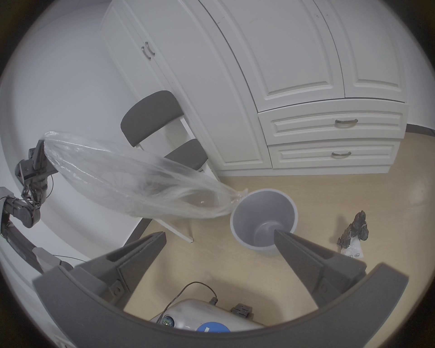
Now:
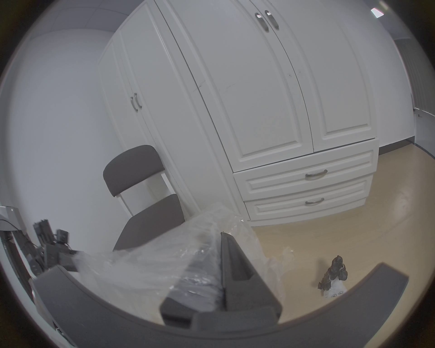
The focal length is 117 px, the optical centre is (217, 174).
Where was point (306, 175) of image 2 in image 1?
[335, 121]
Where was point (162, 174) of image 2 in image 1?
[181, 119]
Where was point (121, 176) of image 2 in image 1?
[139, 125]
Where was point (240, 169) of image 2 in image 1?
[265, 108]
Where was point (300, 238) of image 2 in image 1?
[322, 191]
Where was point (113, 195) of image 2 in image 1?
[133, 145]
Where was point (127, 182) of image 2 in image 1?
[146, 130]
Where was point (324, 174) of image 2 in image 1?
[353, 124]
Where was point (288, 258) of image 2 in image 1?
[308, 210]
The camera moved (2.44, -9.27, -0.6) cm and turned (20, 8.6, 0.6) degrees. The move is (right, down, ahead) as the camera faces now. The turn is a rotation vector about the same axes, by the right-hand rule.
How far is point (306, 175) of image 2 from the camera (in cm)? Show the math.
Match in image 1: (335, 121)
Lens distortion: too large to triangulate
Estimated depth: about 46.3 cm
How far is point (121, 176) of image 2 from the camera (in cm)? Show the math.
Match in image 1: (139, 125)
Lens distortion: too large to triangulate
Estimated depth: about 57.8 cm
